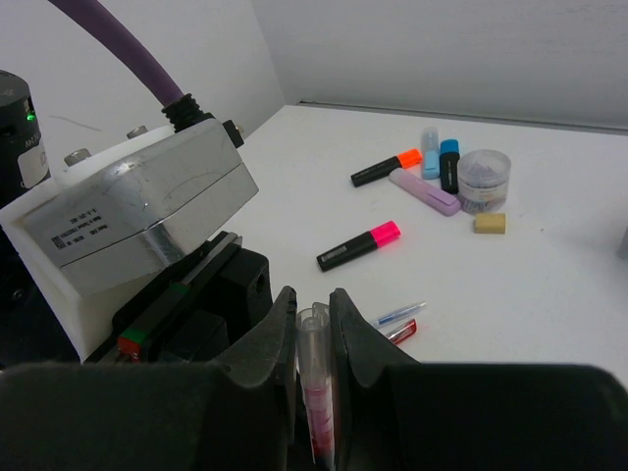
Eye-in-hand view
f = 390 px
[request] Of the surface at [139, 379] and the surface at [174, 358], which has the smaller depth?
[reply] surface at [139, 379]
[request] How far is the surface at [22, 75] from me, looking through this camera (cm)? Just the number.
[reply] 54.7
[request] Determine the distance from the surface at [139, 379] to the surface at [117, 155]. Answer in cm. Just the number.
[reply] 7.1
[request] How far from the camera would you say the surface at [456, 356] is (cm)? Just the number.
[reply] 35.2
[request] how far away is the surface at [545, 232] from the camera in this shot
Answer in cm. Just the number.
[reply] 42.2
[request] The surface at [174, 358] and the surface at [22, 75]: distance (cm)? Just the number.
[reply] 63.8
[request] Estimate the camera's range to the surface at [288, 127]. Answer in cm. Just the number.
[reply] 75.7
[request] The surface at [117, 155] is how far from the camera (cm)? Just the number.
[reply] 8.9
